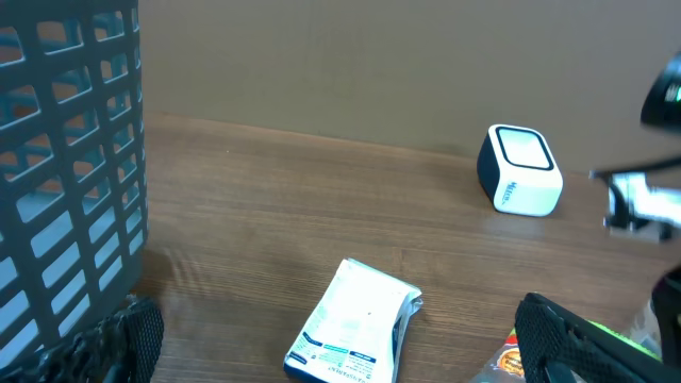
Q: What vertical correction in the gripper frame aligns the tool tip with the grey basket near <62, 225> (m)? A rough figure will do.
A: The gripper should go 0.03 m down.
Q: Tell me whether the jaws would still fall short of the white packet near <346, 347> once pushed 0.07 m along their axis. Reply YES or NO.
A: YES
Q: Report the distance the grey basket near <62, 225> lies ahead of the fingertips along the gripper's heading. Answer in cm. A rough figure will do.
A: Estimated 9 cm.
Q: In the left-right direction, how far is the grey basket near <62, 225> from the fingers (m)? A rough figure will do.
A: It's 0.15 m left.
